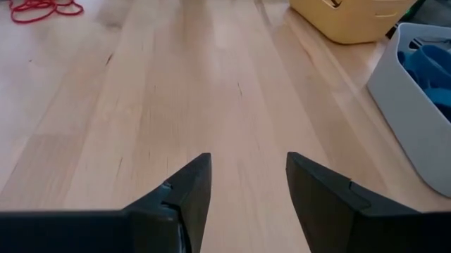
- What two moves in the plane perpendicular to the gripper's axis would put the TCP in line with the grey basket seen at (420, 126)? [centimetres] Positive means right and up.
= (18.3, -2.3)
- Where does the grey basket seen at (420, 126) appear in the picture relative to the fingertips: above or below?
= Above
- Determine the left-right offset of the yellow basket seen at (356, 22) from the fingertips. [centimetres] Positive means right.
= 19.2
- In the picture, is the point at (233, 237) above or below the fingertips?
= Below
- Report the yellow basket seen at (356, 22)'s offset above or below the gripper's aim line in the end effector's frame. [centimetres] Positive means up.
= 8.5
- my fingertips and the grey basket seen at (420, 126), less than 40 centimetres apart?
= Yes
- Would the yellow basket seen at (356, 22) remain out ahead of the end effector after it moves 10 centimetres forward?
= Yes
